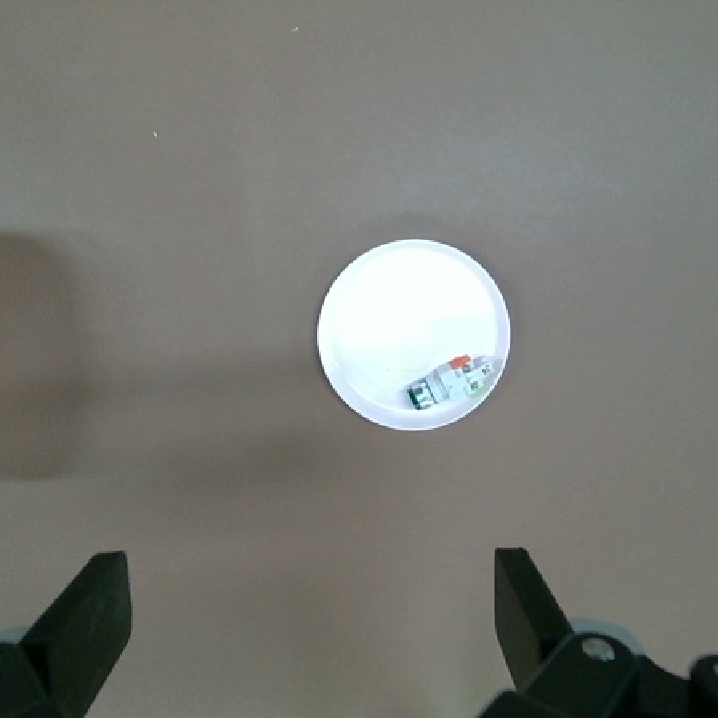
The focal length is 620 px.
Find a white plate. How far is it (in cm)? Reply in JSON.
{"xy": [415, 305], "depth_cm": 60.6}
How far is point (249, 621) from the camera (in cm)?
66.0
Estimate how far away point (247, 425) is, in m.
0.634
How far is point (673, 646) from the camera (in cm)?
64.5
